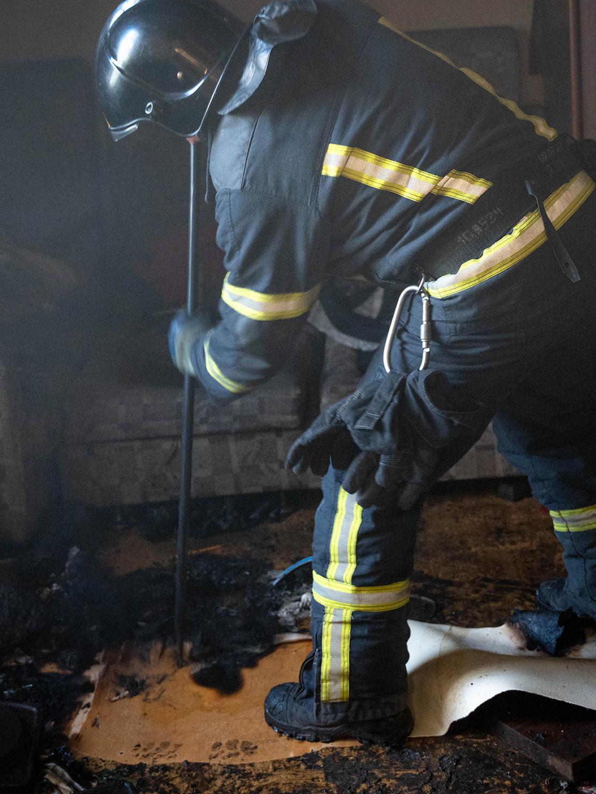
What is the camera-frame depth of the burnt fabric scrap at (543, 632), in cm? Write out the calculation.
Edge pixels: (509, 624), (584, 627)
True span across the view: about 19.1 cm
Span in pixels = sqrt((584 - 509)^2 + (627 - 624)^2) = 75 px
Focal length: about 880 px
Distance from the camera = focal length * true span / span in pixels = 880 * 19.1 / 75 = 224.1 cm
